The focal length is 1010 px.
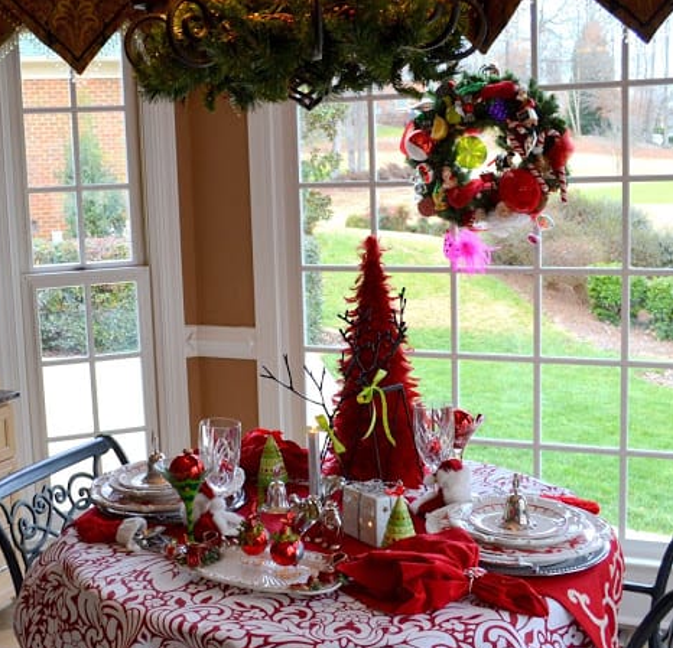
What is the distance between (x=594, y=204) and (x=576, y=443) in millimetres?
847

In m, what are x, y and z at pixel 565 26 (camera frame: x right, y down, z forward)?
(0.76, -0.99, 3.35)

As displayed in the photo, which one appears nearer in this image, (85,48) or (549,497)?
(549,497)

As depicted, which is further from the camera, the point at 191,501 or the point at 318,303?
the point at 318,303

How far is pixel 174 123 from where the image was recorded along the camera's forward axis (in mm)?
3792

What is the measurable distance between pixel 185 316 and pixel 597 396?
159 centimetres

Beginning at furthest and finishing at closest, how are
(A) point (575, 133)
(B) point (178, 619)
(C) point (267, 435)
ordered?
(A) point (575, 133) → (C) point (267, 435) → (B) point (178, 619)

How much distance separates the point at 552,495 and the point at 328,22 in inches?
49.1

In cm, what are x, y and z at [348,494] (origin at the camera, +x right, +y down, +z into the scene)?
(3, 36, 216)

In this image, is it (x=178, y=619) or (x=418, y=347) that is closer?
(x=178, y=619)

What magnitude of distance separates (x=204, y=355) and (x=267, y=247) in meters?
0.52

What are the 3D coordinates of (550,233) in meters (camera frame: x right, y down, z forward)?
(0.75, -0.32, 3.50)

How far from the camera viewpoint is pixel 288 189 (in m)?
3.77

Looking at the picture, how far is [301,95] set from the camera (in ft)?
6.69

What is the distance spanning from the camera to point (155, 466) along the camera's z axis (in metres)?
2.40

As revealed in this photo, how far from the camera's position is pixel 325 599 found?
73.9 inches

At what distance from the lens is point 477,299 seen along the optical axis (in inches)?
145

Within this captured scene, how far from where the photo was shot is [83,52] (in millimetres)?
3559

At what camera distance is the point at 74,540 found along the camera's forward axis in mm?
2195

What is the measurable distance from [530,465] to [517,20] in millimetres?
1555

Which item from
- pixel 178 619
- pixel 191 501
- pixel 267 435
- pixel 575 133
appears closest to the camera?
pixel 178 619

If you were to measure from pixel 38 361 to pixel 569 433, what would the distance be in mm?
1996

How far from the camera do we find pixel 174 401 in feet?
13.0
